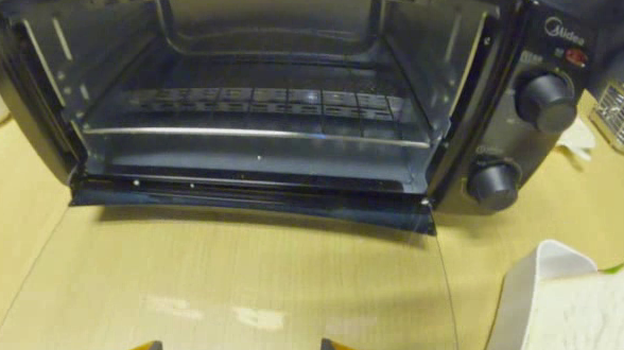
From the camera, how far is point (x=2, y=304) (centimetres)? about 16.6 cm
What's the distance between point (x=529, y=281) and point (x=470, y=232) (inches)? about 3.0 in
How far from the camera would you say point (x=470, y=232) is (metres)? about 0.256 m
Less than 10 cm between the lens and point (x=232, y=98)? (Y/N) N
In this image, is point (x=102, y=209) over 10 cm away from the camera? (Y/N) Y
